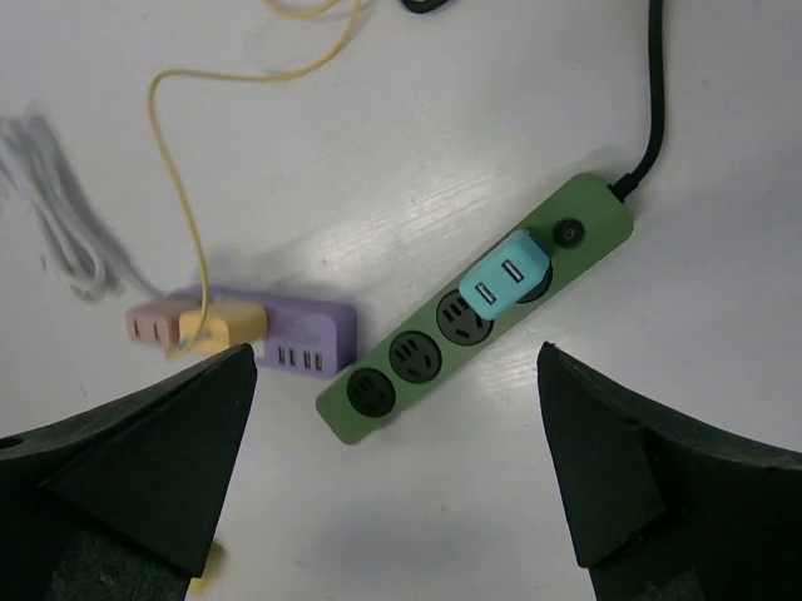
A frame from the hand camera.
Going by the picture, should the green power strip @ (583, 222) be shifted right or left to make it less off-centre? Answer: left
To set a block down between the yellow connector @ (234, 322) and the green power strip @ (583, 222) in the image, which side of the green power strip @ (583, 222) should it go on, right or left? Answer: left
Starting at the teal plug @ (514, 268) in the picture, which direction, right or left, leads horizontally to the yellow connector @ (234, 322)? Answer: left
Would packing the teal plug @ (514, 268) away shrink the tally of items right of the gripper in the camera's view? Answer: yes
